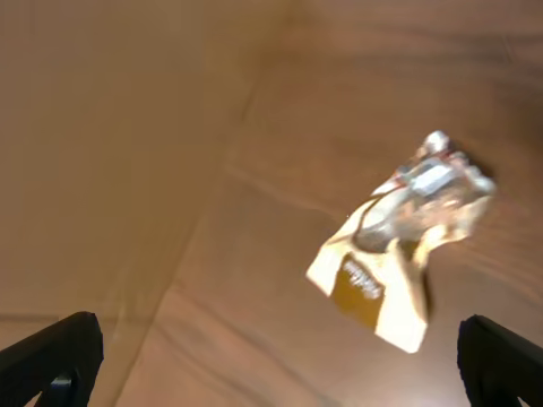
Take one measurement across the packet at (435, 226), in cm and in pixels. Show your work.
Physical size ≈ 20.4 cm
Endpoints: (352, 317), (483, 175)
Apparent size = √((483 - 352)² + (317 - 175)²) = 193 px
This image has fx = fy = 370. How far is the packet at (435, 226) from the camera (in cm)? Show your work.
Depth = focal length × physical size / apparent size = 370 × 20.4 / 193 = 39.1 cm
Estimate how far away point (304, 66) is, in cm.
56.2
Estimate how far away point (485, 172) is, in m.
0.400
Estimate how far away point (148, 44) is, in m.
0.433
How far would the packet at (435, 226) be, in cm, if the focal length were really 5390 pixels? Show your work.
Depth = focal length × physical size / apparent size = 5390 × 20.4 / 193 = 569.7 cm
